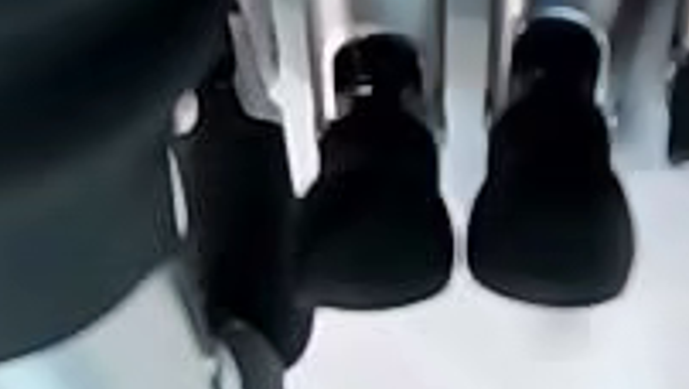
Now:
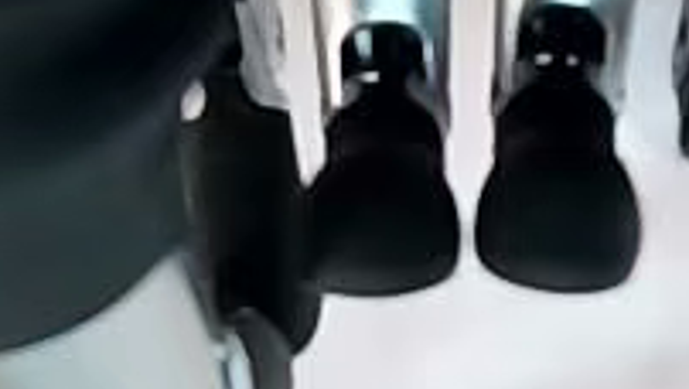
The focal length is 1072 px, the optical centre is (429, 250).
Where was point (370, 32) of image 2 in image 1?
moved
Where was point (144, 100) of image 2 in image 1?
on the gripper
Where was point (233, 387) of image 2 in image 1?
on the gripper
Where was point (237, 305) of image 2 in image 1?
on the gripper
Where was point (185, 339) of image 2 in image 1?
on the gripper
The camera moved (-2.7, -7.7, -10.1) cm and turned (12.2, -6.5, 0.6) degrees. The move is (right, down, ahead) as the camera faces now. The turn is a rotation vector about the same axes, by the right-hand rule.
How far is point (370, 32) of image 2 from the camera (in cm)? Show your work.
Match in image 1: it moved, so can't triangulate
Depth by eye ≈ 12.8 cm
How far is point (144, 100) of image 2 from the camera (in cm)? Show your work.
Match in image 1: it moves with the camera, so can't triangulate
Depth by eye ≈ 6.8 cm
